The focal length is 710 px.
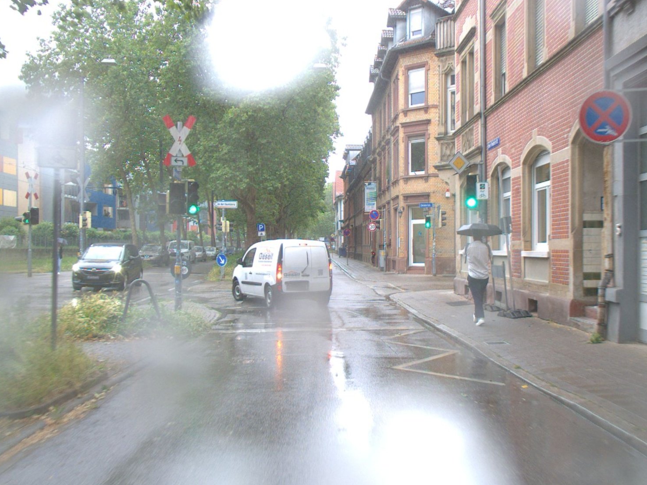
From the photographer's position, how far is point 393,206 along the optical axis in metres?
40.4

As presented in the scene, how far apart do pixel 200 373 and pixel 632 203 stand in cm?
649

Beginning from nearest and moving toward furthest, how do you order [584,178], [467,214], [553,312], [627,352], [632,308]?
[627,352] < [632,308] < [584,178] < [553,312] < [467,214]

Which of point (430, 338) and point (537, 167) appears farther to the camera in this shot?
point (537, 167)

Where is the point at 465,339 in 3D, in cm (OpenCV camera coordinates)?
(241, 156, 1190)

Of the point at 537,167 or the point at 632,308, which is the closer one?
the point at 632,308

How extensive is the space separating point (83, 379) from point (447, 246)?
29599mm

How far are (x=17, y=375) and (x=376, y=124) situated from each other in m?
45.9

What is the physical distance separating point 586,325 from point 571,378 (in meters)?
3.78

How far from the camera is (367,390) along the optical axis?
7.68 m

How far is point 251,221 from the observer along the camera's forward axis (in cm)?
4772

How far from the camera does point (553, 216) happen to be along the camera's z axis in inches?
526

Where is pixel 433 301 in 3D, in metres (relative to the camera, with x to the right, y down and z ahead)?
(3.09, 1.57, 19.79)

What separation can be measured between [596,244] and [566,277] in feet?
2.77

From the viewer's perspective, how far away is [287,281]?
737 inches

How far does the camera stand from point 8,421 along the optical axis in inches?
235

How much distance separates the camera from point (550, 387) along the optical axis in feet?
25.2

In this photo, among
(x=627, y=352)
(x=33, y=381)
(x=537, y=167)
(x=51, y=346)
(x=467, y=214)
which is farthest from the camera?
(x=467, y=214)

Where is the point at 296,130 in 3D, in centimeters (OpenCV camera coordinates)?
(-192, -768, 5114)

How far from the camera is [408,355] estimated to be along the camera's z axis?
10.3 metres

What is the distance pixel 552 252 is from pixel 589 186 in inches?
65.1

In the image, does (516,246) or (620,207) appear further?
(516,246)

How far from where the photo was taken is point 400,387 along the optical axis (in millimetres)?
8050
